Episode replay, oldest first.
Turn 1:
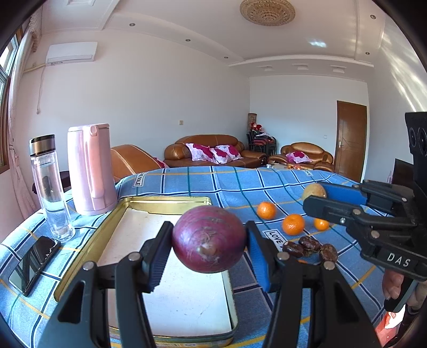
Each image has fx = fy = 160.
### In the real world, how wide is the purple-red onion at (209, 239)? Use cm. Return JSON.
{"value_cm": 4.7}

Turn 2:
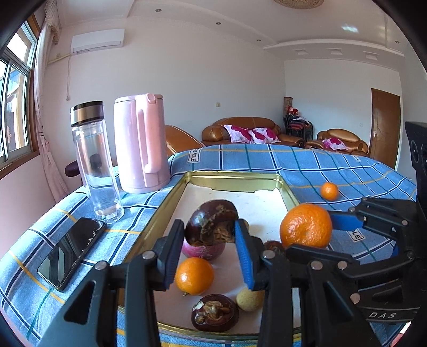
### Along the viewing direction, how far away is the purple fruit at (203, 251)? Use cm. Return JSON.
{"value_cm": 15.6}

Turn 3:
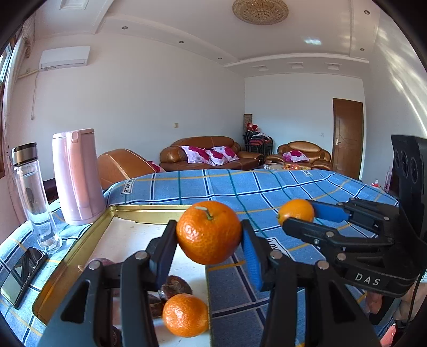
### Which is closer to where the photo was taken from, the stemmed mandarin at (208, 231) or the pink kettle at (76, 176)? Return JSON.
{"value": "stemmed mandarin"}

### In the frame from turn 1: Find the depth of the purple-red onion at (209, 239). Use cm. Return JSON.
{"value_cm": 8.8}

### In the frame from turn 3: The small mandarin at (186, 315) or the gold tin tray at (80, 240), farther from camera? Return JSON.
{"value": "gold tin tray"}

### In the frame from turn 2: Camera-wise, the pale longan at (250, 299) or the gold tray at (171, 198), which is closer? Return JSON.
{"value": "pale longan"}

